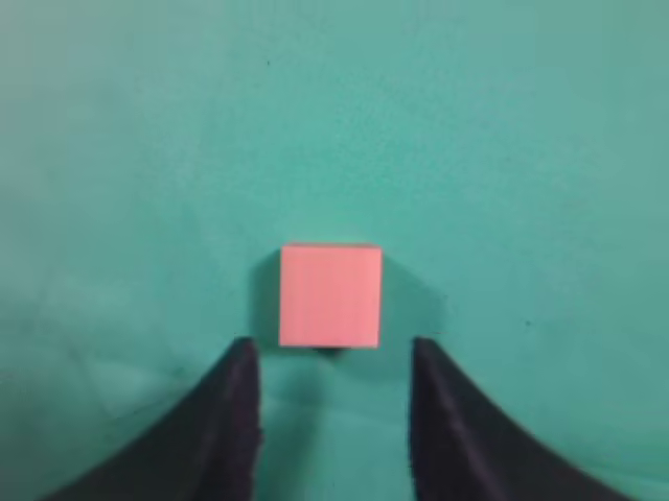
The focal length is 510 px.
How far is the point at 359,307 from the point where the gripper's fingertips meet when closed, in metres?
0.049

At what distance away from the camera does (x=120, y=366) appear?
20.0cm

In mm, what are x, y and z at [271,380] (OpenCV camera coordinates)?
(-26, 58, 201)

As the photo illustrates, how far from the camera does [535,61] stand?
19.4 centimetres

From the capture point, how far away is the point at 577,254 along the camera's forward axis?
0.200 meters

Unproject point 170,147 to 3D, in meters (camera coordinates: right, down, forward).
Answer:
(-0.063, -0.032, 0.195)

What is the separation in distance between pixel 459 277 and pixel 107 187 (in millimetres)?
139

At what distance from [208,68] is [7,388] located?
146 millimetres

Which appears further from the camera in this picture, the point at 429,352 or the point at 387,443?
the point at 387,443

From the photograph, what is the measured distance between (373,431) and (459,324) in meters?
0.054

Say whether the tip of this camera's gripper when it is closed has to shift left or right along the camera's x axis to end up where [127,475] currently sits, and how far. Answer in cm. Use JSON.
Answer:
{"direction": "left", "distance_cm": 2.6}

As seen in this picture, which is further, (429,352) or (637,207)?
(637,207)

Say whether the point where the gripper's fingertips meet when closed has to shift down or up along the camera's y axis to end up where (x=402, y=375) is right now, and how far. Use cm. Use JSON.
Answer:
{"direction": "down", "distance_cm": 3.1}

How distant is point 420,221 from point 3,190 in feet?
0.520

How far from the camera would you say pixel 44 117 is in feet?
0.634

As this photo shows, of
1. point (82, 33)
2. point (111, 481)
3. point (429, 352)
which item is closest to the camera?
point (111, 481)

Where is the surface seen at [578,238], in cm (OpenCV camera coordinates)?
(9.3, 0.3, 20.0)

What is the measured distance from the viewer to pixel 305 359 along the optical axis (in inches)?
7.90

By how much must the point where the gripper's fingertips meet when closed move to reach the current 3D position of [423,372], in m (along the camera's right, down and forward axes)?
(0.018, 0.002, -0.022)

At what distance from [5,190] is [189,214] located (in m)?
0.069

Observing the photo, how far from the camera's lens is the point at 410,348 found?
201 mm

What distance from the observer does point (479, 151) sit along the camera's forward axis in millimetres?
197

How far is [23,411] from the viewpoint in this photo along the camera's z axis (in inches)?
7.88

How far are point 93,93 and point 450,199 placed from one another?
0.460ft

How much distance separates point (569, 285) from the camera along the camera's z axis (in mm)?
201

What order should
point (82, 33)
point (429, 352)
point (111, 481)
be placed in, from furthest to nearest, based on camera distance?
1. point (82, 33)
2. point (429, 352)
3. point (111, 481)
